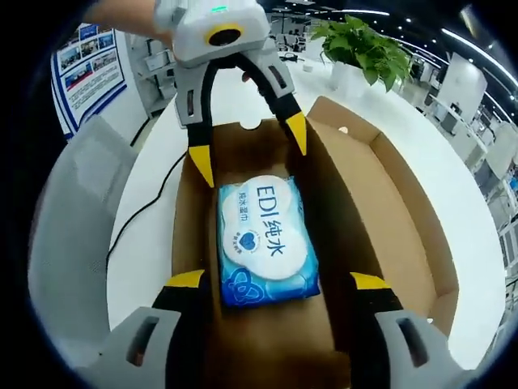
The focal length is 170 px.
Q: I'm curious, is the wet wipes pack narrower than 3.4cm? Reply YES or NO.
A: NO.
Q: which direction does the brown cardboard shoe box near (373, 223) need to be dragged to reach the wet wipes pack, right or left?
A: Left.
